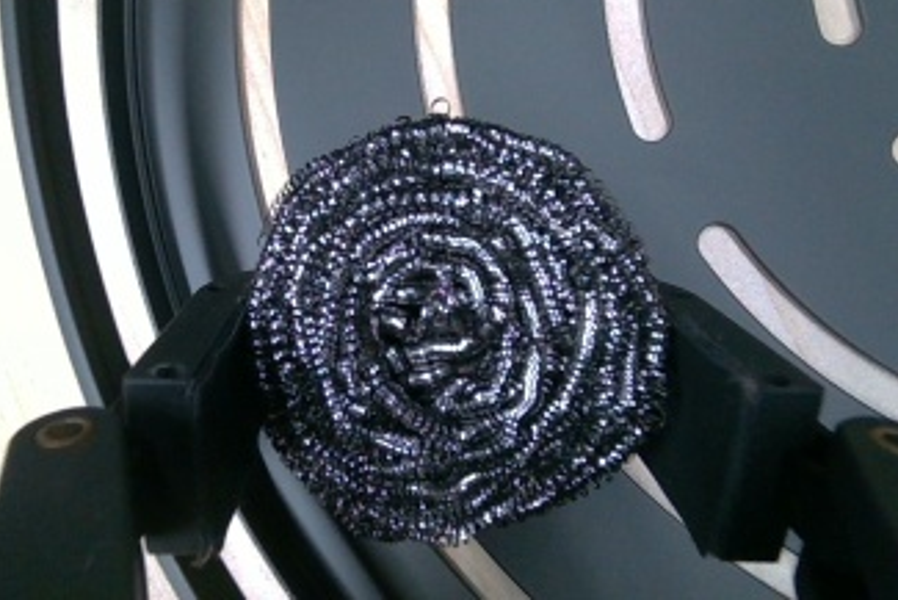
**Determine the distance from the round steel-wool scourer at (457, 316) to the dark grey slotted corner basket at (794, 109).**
approx. 10.4 cm

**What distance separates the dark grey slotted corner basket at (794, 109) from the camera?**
approx. 12.3 cm

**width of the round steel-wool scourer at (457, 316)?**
approx. 4.6 cm

